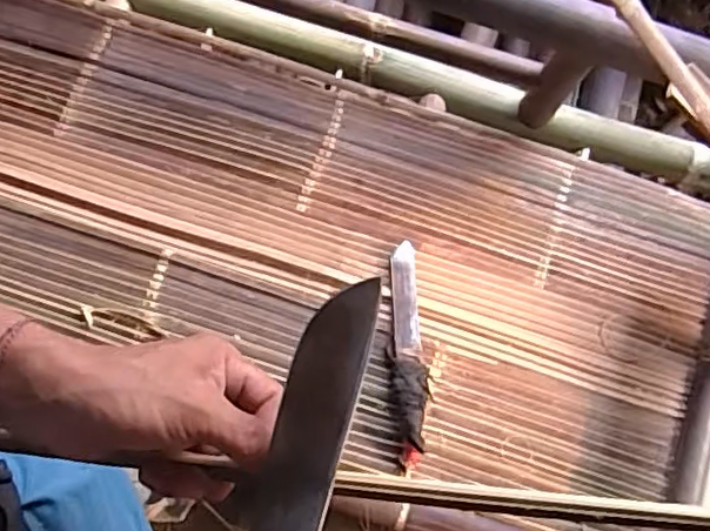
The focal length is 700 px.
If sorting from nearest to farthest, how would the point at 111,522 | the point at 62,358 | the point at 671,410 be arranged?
1. the point at 62,358
2. the point at 111,522
3. the point at 671,410

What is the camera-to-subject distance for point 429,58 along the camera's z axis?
1.095m

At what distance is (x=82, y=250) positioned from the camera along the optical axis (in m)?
1.017

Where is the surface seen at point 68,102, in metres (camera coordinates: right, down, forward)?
(-0.437, -0.249, 1.064)

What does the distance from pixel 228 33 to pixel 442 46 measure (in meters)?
0.339

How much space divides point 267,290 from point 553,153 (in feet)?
1.603

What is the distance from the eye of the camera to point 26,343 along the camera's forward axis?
0.321 metres

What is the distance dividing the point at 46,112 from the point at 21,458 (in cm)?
77.9

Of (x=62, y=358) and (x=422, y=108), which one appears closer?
(x=62, y=358)

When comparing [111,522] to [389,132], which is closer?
[111,522]

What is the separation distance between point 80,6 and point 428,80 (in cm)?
56.0

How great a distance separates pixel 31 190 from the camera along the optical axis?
1024 mm

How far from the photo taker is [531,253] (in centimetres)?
104.1

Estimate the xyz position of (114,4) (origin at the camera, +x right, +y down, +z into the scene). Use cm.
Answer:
(-37.8, -41.1, 109.5)

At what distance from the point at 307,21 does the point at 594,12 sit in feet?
1.353

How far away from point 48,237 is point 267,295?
1.091 feet

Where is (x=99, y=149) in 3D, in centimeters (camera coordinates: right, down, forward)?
(-38.3, -17.4, 104.3)

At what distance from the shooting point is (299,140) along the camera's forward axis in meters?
1.056

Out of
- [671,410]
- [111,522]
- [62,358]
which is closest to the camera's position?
[62,358]

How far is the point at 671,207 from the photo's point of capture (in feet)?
3.505

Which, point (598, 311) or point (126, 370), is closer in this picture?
point (126, 370)

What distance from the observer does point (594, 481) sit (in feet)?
3.197

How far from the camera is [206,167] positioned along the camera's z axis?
1.049m
